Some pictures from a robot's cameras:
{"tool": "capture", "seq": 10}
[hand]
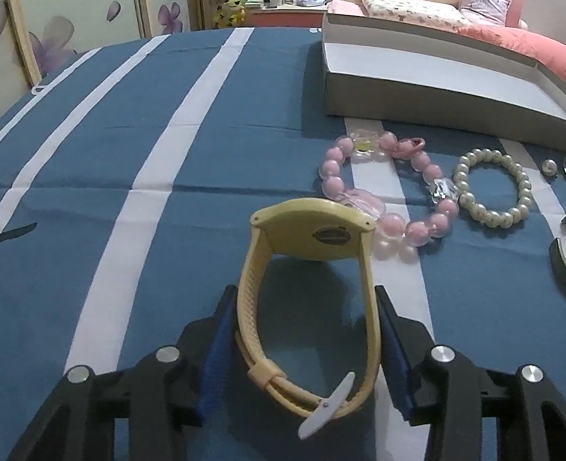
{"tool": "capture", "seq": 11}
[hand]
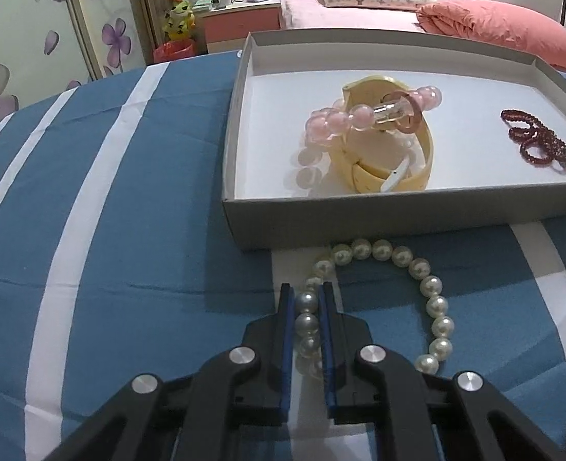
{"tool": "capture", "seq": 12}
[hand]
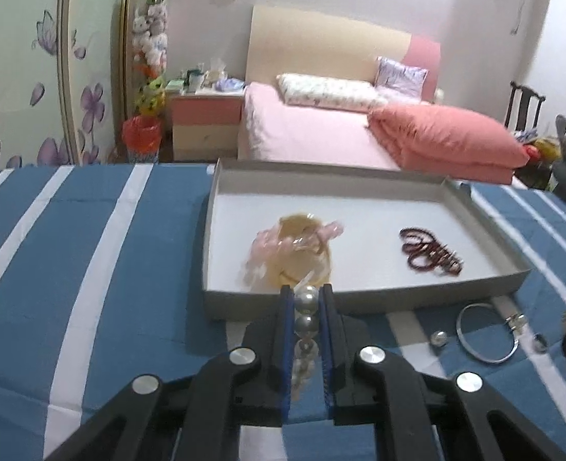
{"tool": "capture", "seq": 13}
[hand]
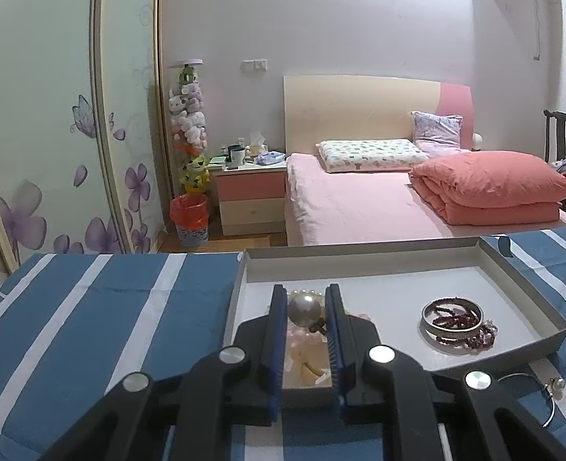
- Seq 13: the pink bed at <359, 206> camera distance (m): 1.369
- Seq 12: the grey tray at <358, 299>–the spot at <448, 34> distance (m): 2.692
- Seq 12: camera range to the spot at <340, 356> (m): 0.080
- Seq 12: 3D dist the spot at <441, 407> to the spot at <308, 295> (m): 0.065
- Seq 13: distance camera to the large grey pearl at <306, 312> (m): 0.115
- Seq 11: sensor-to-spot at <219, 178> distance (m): 0.178
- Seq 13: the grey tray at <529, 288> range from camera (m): 0.274
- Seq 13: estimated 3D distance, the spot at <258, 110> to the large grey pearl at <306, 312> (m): 2.176
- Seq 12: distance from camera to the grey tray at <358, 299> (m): 0.231
